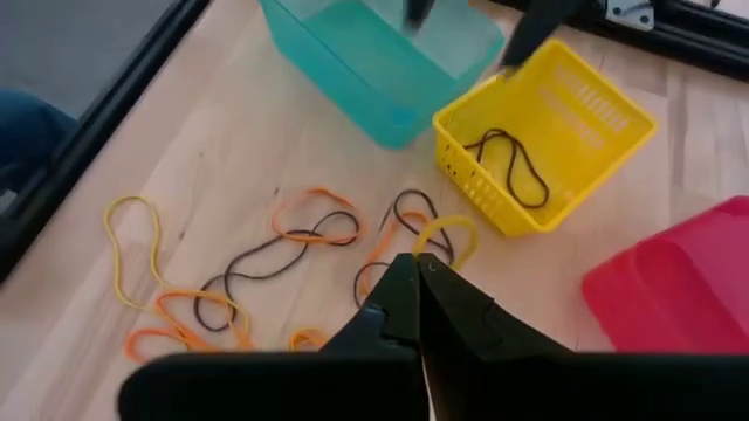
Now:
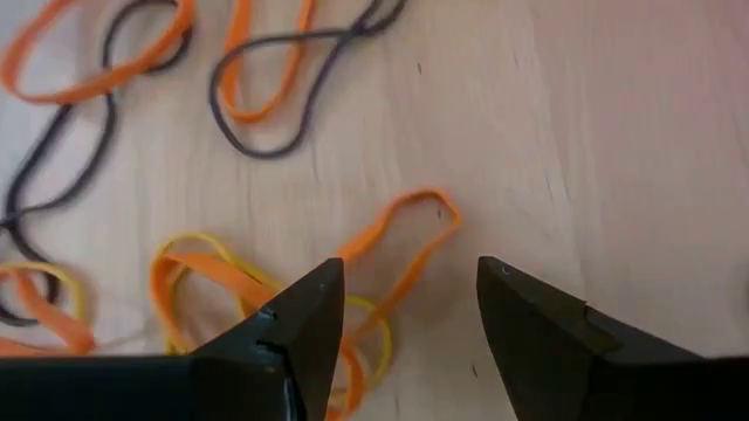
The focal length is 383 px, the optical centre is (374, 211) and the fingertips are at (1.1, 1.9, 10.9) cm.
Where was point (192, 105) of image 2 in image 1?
[342, 269]
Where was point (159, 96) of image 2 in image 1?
[328, 256]
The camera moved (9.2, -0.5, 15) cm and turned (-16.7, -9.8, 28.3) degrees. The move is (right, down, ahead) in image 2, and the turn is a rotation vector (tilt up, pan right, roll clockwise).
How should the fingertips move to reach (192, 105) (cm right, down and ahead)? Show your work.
In image 1: (342, 269)
Lens distortion: small
Corrected for the turn = (342, 269) rotated by (16.7, 9.8, -28.3) degrees = (410, 153)
Parallax in x = 410 - 192 = 218 px
Pixels from centre = 410 - 374 = 36 px
Depth = (focal length * move right - pixels from centre * move ahead) / parallax = (383 * 9.2 - 36 * 15) / 218 = (3523.6 - 540) / 218 = 2983.6 / 218 = 13.7 cm
Right of the camera = (x - centre x) * depth / focal length = (192 - 374) * 13.7 / 383 = -6.5 cm
Down from the camera = (y - centre y) * depth / focal length = (105 - 211) * 13.7 / 383 = -3.8 cm
From the fingertips = (right, down, depth) - fingertips = (-6.5, -3.8, 13.7) - (1.1, 1.9, 10.9) = (-7.6, -5.7, 2.8) cm
Between the fingers? no
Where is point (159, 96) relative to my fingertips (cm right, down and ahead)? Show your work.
In image 1: (328, 256)
Lens distortion: small
Corrected for the turn = (328, 256) rotated by (16.7, 9.8, -28.3) degrees = (391, 148)
Parallax in x = 391 - 159 = 232 px
Pixels from centre = 391 - 374 = 17 px
Depth = (focal length * move right - pixels from centre * move ahead) / parallax = (383 * 9.2 - 17 * 15) / 232 = (3523.6 - 255) / 232 = 3268.6 / 232 = 14.1 cm
Right of the camera = (x - centre x) * depth / focal length = (159 - 374) * 14.1 / 383 = -7.9 cm
Down from the camera = (y - centre y) * depth / focal length = (96 - 211) * 14.1 / 383 = -4.2 cm
From the fingertips = (right, down, depth) - fingertips = (-7.9, -4.2, 14.1) - (1.1, 1.9, 10.9) = (-9.0, -6.1, 3.2) cm
Between the fingers? no
